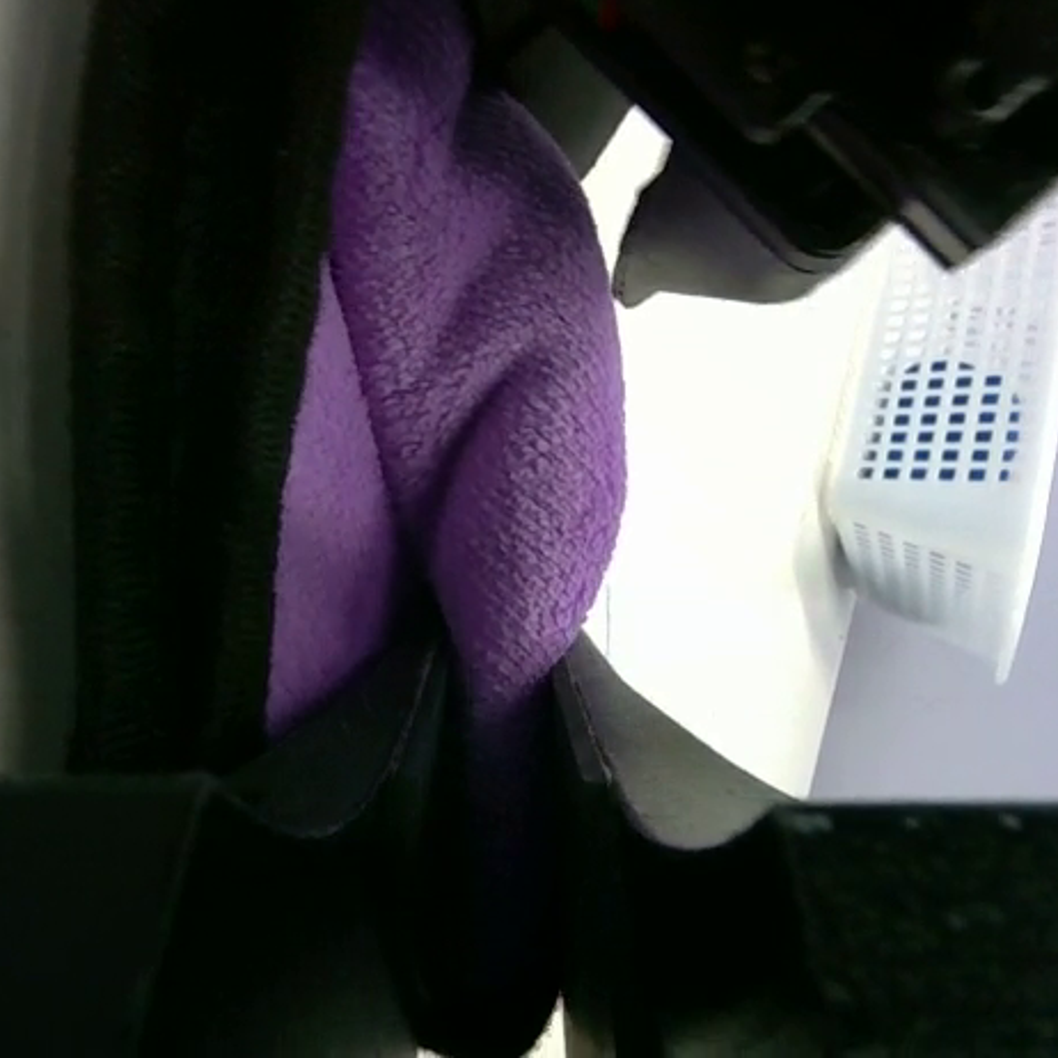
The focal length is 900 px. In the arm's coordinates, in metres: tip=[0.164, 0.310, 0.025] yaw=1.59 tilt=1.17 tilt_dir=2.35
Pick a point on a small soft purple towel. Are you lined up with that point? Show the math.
Small soft purple towel: at (459, 433)
Where the gripper would land if lowered vertically: (402, 614)
Gap right in the picture ≈ -0.026 m (measured parallel to the ground, though from here the point appears right of the landing spot)
Gap up in the picture ≈ 0.035 m
Picture right, in the arm's axes = (cos(yaw), sin(yaw)) = (cos(1.59), sin(1.59)) = (-0.019, 1.000)
Picture up, in the arm's axes = (-sin(yaw), cos(yaw)) = (-1.000, -0.019)
Move = gap right × picture right + gap up × picture up = -0.026 × (-0.019, 1.000) + 0.035 × (-1.000, -0.019) = (-0.035, -0.027) m
Target = tip + move = (0.164, 0.310) + (-0.035, -0.027) = (0.129, 0.283) m
Length of the move = √((-0.035)² + (-0.027)²) = 0.044 m
Lined up (within 0.02 m)? 0.044 ≥ 0.02, so no
